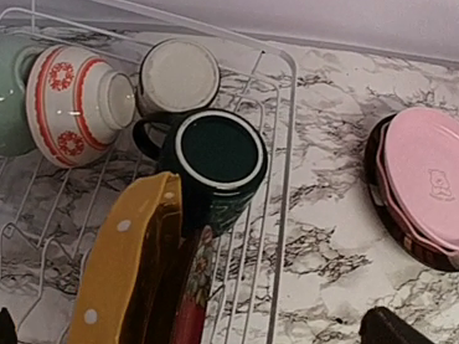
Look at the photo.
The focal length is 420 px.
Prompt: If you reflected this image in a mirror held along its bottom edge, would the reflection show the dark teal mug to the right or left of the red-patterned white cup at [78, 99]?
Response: Right.

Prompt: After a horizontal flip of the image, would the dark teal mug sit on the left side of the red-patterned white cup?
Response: Yes.

